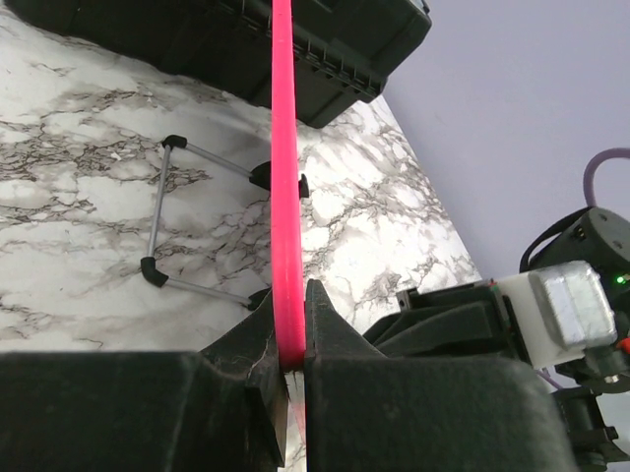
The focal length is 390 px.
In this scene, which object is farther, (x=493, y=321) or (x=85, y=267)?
(x=85, y=267)

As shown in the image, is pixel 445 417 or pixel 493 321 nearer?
pixel 445 417

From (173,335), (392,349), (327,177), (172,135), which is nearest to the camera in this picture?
(392,349)

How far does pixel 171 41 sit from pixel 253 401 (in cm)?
40.8

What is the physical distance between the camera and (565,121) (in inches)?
26.59

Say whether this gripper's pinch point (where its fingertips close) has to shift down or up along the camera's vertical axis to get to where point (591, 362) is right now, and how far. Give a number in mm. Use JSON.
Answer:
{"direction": "down", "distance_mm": 43}

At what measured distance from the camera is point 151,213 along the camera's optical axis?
0.321 meters

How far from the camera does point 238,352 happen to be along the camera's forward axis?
0.079 metres

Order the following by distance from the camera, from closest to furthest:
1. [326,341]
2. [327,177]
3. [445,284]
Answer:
[326,341]
[327,177]
[445,284]

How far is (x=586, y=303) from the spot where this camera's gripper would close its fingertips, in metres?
0.145

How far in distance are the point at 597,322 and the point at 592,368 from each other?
0.083ft

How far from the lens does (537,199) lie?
722 millimetres

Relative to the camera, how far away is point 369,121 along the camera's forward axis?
2.419ft

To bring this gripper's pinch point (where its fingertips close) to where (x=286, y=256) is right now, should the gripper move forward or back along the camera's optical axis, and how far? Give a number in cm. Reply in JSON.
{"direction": "back", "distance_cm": 6.8}

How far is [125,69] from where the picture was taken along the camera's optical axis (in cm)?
37.1

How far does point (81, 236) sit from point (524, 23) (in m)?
0.785

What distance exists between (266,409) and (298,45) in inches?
16.20

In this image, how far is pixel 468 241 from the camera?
0.813m

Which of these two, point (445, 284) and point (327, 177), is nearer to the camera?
point (327, 177)

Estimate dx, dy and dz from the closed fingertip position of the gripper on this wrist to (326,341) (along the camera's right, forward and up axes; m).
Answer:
(0.008, -0.062, -0.004)

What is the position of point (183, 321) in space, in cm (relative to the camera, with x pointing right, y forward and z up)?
(-10.4, 29.9, -6.3)

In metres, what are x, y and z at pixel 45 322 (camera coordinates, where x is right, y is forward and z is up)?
(-0.168, 0.236, -0.051)

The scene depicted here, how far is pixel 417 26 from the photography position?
17.65 inches

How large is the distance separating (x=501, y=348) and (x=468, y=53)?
701 millimetres

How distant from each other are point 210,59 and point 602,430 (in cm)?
59.1

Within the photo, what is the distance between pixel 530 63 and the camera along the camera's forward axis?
2.271ft

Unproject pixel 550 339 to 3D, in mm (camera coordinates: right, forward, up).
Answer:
(137, 223, -58)
